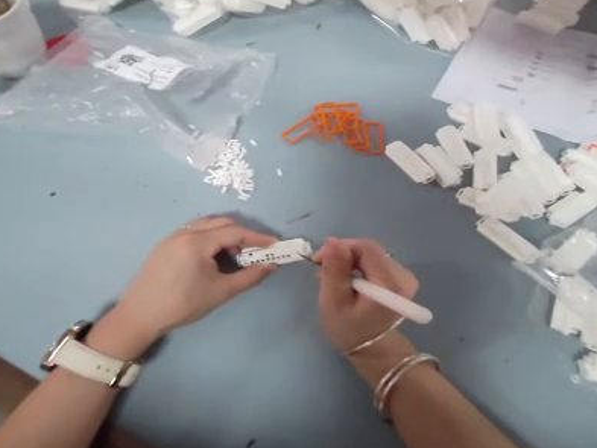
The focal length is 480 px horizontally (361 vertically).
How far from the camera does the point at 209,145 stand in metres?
0.45

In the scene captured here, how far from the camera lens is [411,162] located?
0.45 m

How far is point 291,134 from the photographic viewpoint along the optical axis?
466 millimetres

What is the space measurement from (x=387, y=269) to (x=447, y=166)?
0.578 feet

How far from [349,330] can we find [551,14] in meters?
0.54

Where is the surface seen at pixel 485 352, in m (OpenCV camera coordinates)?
(0.151, 0.130, 0.424)

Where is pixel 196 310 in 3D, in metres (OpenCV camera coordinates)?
(-0.069, 0.074, 0.366)

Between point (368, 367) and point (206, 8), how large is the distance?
1.550 feet

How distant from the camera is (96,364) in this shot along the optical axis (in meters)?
0.34

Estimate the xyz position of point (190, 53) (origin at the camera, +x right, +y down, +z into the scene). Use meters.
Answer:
(-0.112, -0.226, 0.456)

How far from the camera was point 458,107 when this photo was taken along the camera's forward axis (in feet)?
1.53

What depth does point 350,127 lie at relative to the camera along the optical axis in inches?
18.35

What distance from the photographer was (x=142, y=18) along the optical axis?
516 millimetres

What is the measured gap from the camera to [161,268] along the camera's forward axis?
1.170 ft

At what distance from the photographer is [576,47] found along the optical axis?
1.725 ft
